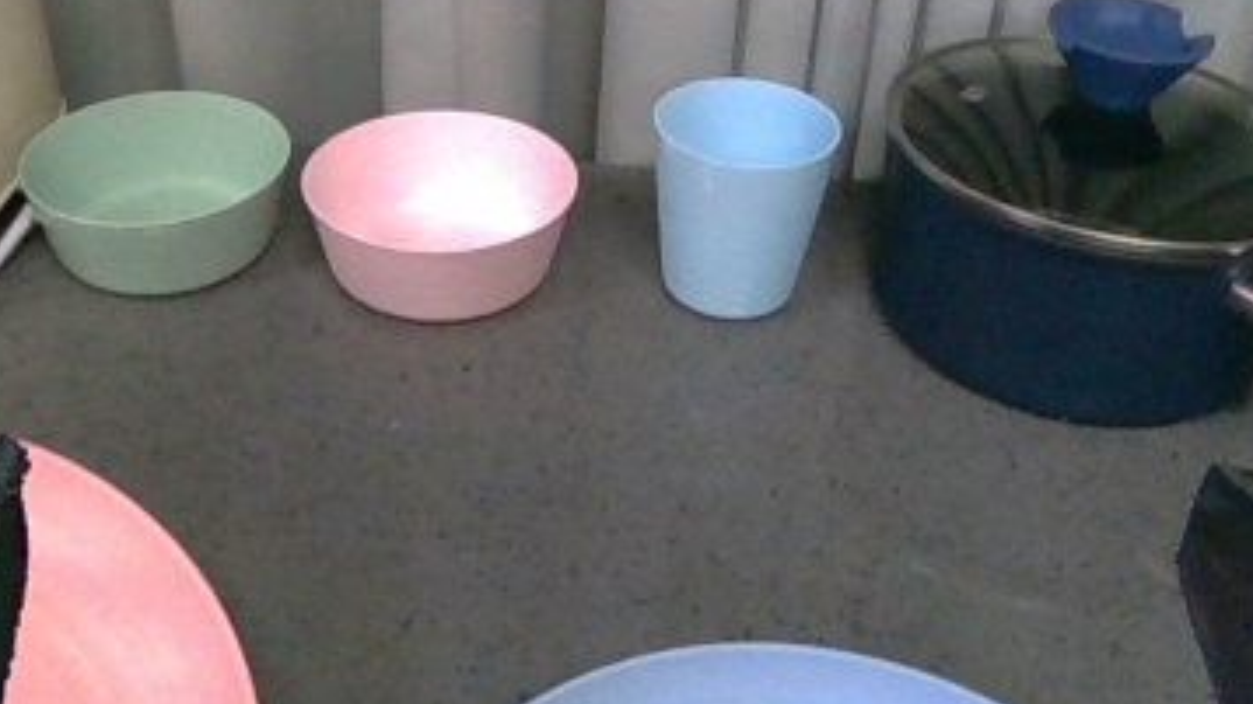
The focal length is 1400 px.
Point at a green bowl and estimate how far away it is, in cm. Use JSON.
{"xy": [155, 187], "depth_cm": 64.9}
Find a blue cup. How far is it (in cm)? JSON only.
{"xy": [750, 194], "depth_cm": 53.6}
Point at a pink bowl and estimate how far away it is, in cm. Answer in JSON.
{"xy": [439, 208], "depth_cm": 63.1}
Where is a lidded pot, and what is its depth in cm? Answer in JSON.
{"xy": [1100, 253], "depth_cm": 48.0}
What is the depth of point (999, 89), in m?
0.57
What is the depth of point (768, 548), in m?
0.47
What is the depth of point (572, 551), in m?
0.47
